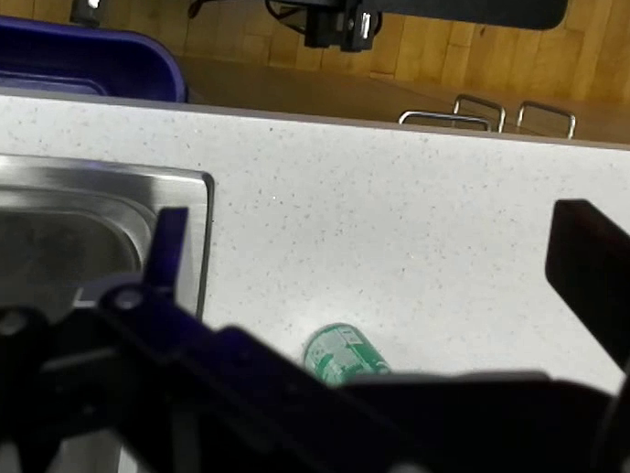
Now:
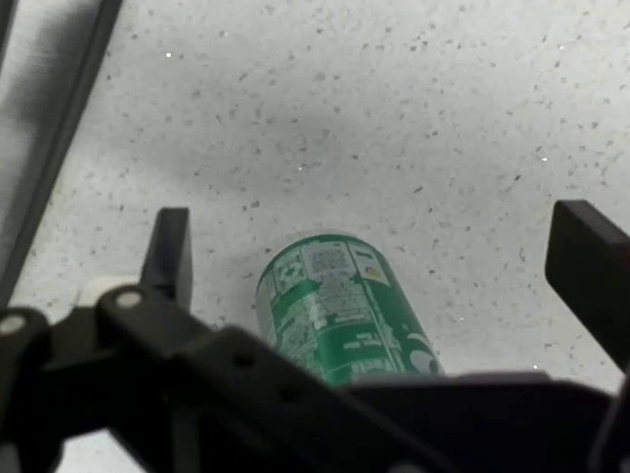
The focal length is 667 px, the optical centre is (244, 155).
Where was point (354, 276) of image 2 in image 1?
[346, 345]
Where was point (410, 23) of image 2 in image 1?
[331, 225]
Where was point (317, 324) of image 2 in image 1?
[338, 372]
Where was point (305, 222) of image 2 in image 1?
[315, 325]
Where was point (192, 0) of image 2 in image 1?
[237, 251]
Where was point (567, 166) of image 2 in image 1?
[423, 256]
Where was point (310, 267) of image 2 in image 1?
[325, 347]
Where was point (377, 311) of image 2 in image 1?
[361, 358]
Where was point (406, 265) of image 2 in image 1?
[368, 327]
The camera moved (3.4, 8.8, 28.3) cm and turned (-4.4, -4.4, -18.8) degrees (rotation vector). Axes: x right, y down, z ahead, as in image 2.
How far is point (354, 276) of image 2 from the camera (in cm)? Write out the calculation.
In image 1: (346, 345)
Lens distortion: small
With the camera's turn undone = (346, 345) rotated by (4.4, 4.4, 18.8) degrees = (337, 324)
Disparity in y = 324 − 276 = 48 px
Pixels from centre = 324 − 155 = 169 px
Depth = (focal length × move down − pixels from centre × move ahead) / disparity = (667 × 8.8 − 169 × 28.3) / 48 = (5869.6 − 4782.7) / 48 = 1086.9 / 48 = 22.6 cm
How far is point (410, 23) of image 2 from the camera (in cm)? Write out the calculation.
In image 1: (331, 225)
Lens distortion: small
With the camera's turn undone = (331, 225) rotated by (4.4, 4.4, 18.8) degrees = (363, 208)
Disparity in y = 208 − 23 = 185 px
Pixels from centre = 208 − 155 = 53 px
Depth = (focal length × move down − pixels from centre × move ahead) / disparity = (667 × 8.8 − 53 × 28.3) / 185 = (5869.6 − 1499.9) / 185 = 4369.7 / 185 = 23.6 cm
